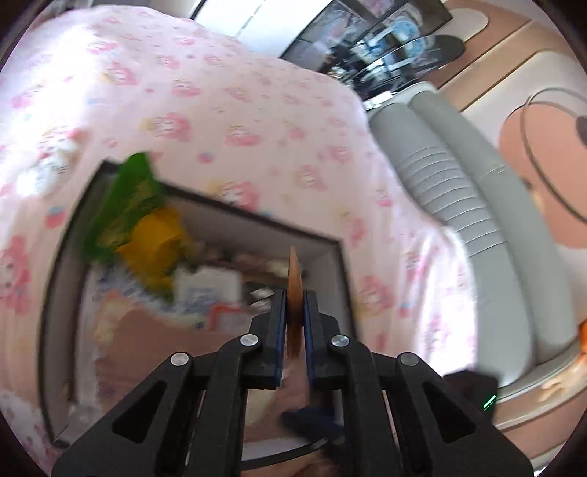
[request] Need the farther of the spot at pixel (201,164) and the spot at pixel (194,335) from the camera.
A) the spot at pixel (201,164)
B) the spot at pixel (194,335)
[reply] A
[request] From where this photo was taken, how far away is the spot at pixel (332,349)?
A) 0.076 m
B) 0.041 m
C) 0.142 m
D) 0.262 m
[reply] A
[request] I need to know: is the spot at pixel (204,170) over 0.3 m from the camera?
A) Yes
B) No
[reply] A
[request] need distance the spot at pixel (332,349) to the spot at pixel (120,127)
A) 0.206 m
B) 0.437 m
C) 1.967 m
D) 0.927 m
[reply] B
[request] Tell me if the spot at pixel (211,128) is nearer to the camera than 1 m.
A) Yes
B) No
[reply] A
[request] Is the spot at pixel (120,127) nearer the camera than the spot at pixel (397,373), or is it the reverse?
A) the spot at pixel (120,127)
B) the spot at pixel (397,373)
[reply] B
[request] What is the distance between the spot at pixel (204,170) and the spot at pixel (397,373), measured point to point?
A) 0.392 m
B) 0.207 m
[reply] A
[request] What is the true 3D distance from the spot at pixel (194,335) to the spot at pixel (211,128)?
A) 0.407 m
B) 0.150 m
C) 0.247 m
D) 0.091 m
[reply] A
